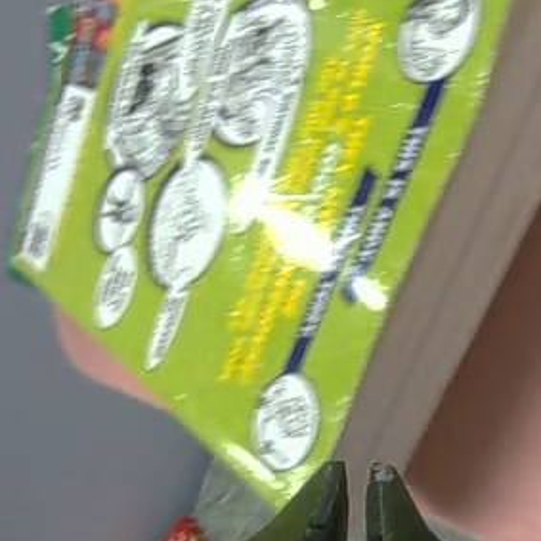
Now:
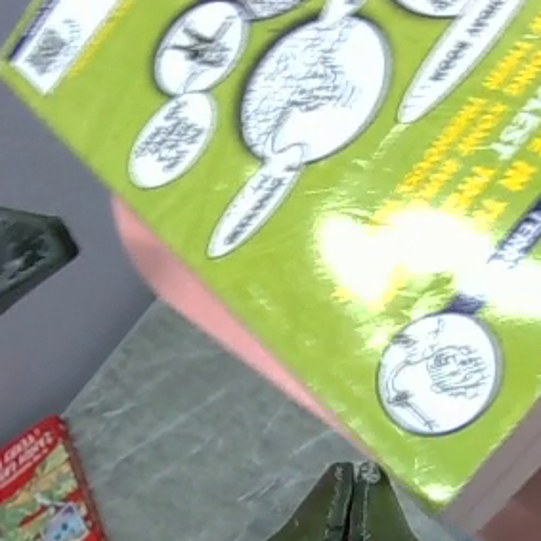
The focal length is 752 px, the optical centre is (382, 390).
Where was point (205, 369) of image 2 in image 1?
hidden
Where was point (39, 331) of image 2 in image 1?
[150, 454]
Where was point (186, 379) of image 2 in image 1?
hidden
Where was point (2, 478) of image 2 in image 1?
out of view
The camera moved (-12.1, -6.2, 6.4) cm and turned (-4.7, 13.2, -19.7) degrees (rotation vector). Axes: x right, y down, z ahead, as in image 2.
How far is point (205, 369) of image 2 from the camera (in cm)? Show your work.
Match in image 1: hidden, so can't triangulate
Estimated depth ≈ 67.7 cm
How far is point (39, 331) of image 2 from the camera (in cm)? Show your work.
Match in image 1: (150, 454)
Lens distortion: small
Without the rotation = (150, 454) rotated by (4.7, -13.2, 19.7) degrees = (-53, 274)
Parallax in x = -53 - 39 = -92 px
Pixels from centre = -53 - 382 = -435 px
Depth = (focal length × move right - pixels from centre × move ahead) / parallax = (752 × (-12.1) - (-435) × 6.4) / (-92) = (-9099.2 - (-2784)) / (-92) = -6315.2 / (-92) = 68.6 cm
